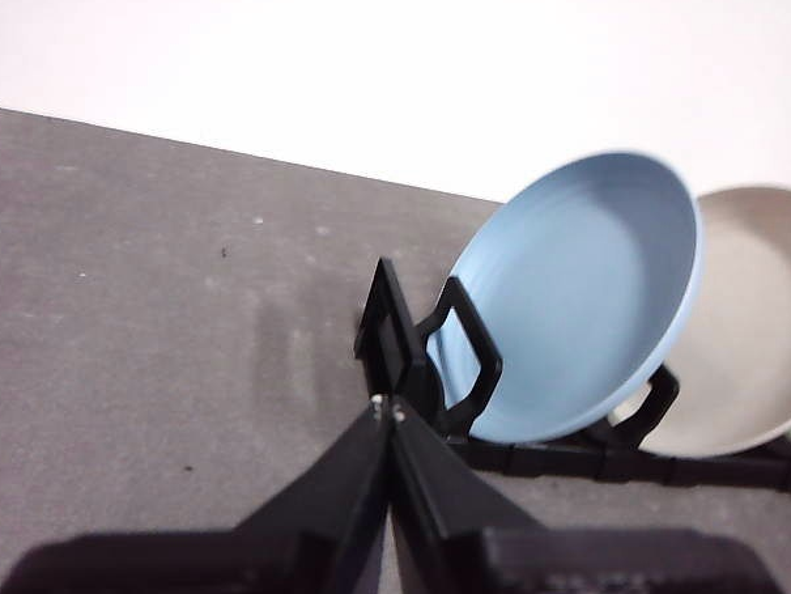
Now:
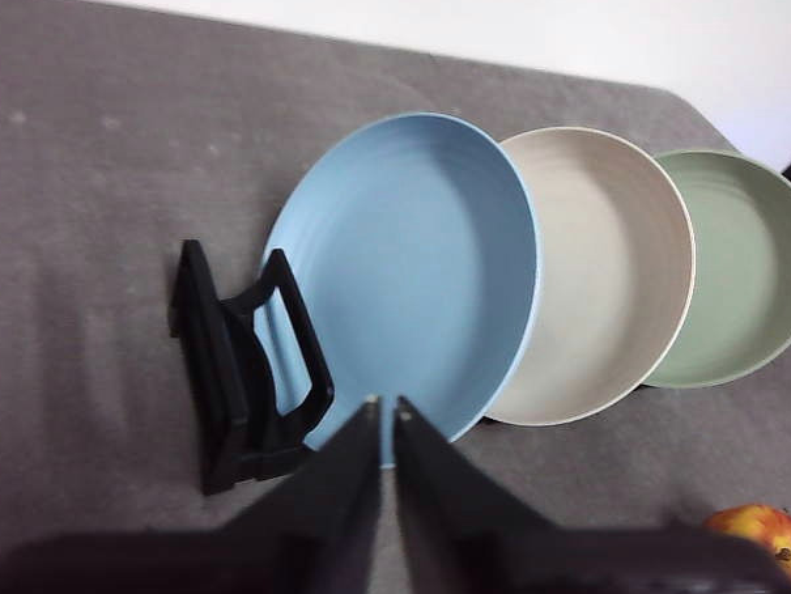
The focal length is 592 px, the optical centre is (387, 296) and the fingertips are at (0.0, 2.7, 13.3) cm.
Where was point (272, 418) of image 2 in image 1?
[441, 409]
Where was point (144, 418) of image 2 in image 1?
[330, 405]
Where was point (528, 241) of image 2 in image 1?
[688, 245]
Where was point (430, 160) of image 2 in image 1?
[600, 201]
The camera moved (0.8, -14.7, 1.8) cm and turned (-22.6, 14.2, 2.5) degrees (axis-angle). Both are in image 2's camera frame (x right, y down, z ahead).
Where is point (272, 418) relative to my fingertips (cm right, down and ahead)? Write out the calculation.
In image 1: (441, 409)
Lens distortion: small
Without the rotation = (441, 409) rotated by (22.6, -14.2, -2.5) degrees = (291, 172)
Shift in y = 172 - 418 = -246 px
Pixels from centre = 172 - 296 = -124 px
Depth = (focal length · move down - pixels from centre · move ahead) / shift = (592 · (-14.7) - (-124) · 1.8) / (-246) = (-8702.4 - (-223.2)) / (-246) = -8479.2 / (-246) = 34.5 cm
Right of the camera = (x - centre x) · depth / focal length = (272 - 387) · 34.5 / 592 = -6.7 cm
Down from the camera = (y - centre y) · depth / focal length = (418 - 296) · 34.5 / 592 = 7.1 cm
From the fingertips = (right, down, depth) - fingertips = (-6.7, 7.1, 34.5) - (0.0, 2.7, 13.3) = (-6.7, 4.4, 21.2) cm
Would closing now pinch that exact spot? no
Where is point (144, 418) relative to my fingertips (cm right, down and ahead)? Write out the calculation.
In image 1: (330, 405)
Lens distortion: small
Without the rotation = (330, 405) rotated by (22.6, -14.2, -2.5) degrees = (172, 173)
Shift in y = 173 - 418 = -245 px
Pixels from centre = 173 - 296 = -123 px
Depth = (focal length · move down - pixels from centre · move ahead) / shift = (592 · (-14.7) - (-123) · 1.8) / (-245) = (-8702.4 - (-221.4)) / (-245) = -8481 / (-245) = 34.6 cm
Right of the camera = (x - centre x) · depth / focal length = (144 - 387) · 34.6 / 592 = -14.2 cm
Down from the camera = (y - centre y) · depth / focal length = (418 - 296) · 34.6 / 592 = 7.1 cm
From the fingertips = (right, down, depth) - fingertips = (-14.2, 7.1, 34.6) - (0.0, 2.7, 13.3) = (-14.2, 4.4, 21.3) cm
Would closing now pinch that exact spot? no
